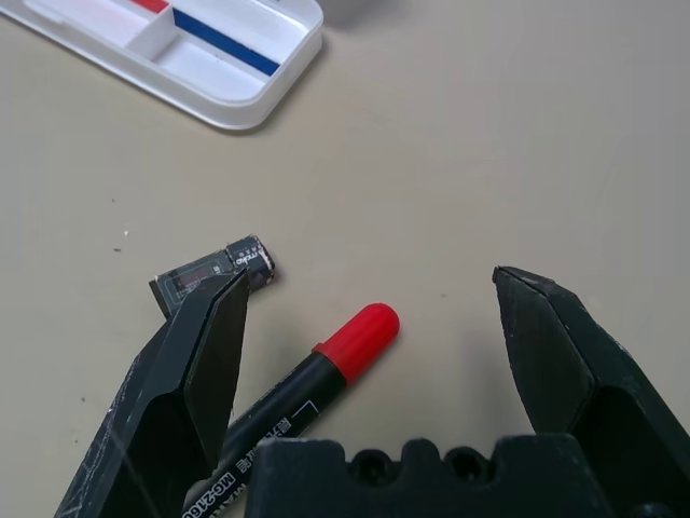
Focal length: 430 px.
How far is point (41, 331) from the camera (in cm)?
14.8
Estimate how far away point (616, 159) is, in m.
0.236
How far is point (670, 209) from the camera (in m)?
0.230
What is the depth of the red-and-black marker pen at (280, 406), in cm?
14.1
